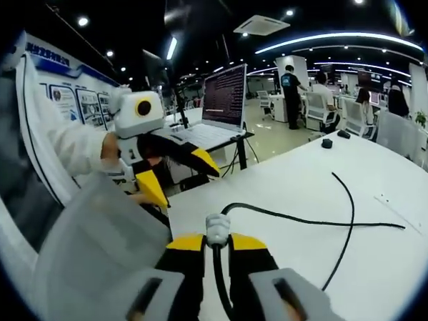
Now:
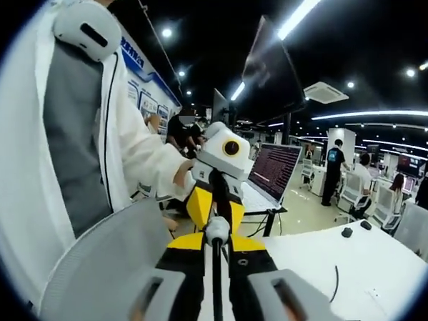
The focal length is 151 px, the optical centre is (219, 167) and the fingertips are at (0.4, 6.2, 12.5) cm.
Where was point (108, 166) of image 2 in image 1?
[42, 163]
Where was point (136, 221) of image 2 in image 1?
[91, 207]
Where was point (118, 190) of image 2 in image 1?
[60, 183]
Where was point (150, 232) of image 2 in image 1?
[118, 216]
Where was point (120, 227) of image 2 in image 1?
[75, 220]
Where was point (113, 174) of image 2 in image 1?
[51, 169]
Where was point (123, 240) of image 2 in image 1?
[88, 234]
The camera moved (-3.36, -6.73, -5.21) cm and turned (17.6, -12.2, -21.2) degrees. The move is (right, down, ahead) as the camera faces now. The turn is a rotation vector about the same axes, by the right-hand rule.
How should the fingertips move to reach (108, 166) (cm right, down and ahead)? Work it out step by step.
In image 1: (42, 163)
Lens distortion: too large to triangulate
Estimated depth ≈ 24.6 cm
Right of the camera ≈ -22.7 cm
Down from the camera ≈ -0.4 cm
Offset = (right, down, depth) - fingertips = (-22.7, -0.4, 24.6) - (0.4, 6.2, 12.5) = (-23.1, -6.6, 12.1) cm
Between the fingers? no
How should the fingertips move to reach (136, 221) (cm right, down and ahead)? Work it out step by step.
In image 1: (91, 207)
Lens distortion: too large to triangulate
Estimated depth ≈ 27.3 cm
Right of the camera ≈ -17.9 cm
Down from the camera ≈ 11.6 cm
Offset = (right, down, depth) - fingertips = (-17.9, 11.6, 27.3) - (0.4, 6.2, 12.5) = (-18.3, 5.4, 14.8) cm
Between the fingers? no
